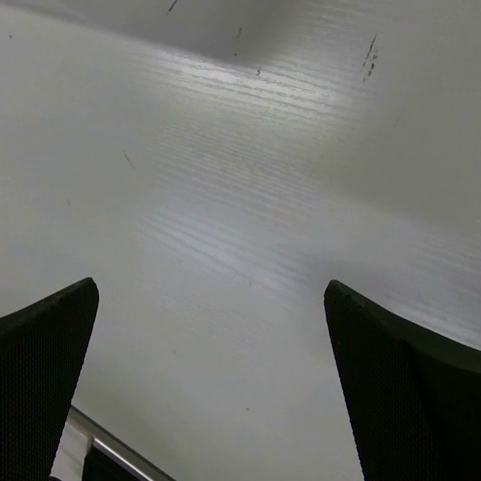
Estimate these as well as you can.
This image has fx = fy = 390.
I'm aiming for the metal strip at <103, 440>: left or right from here?
Options: left | right
-> left
What's the camera's distance to the metal strip at <103, 440>?
Options: 0.36 metres | 0.20 metres
-> 0.36 metres
